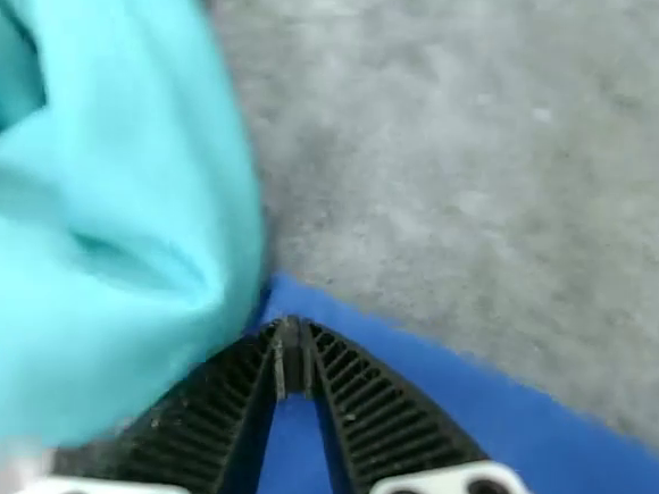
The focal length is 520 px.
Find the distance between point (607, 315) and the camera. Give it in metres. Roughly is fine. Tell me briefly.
Along the camera's viewing axis, point (607, 315) is 0.16m out.
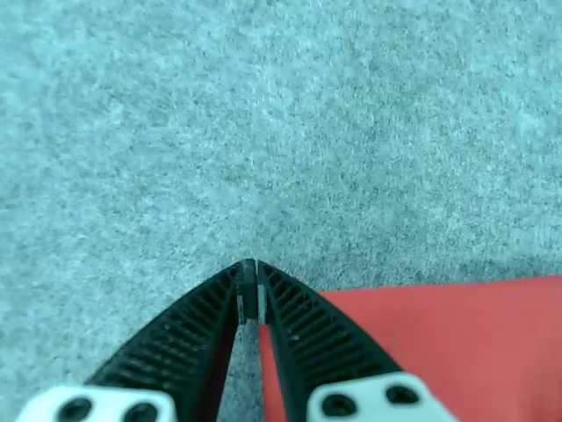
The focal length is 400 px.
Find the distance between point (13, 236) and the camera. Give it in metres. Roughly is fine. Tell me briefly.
Along the camera's viewing axis, point (13, 236) is 0.13m out.
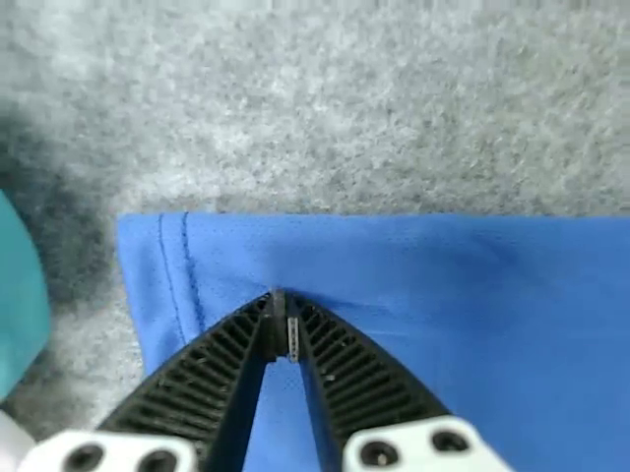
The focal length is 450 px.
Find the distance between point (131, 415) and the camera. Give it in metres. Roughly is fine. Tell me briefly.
Along the camera's viewing axis, point (131, 415) is 0.08m out.
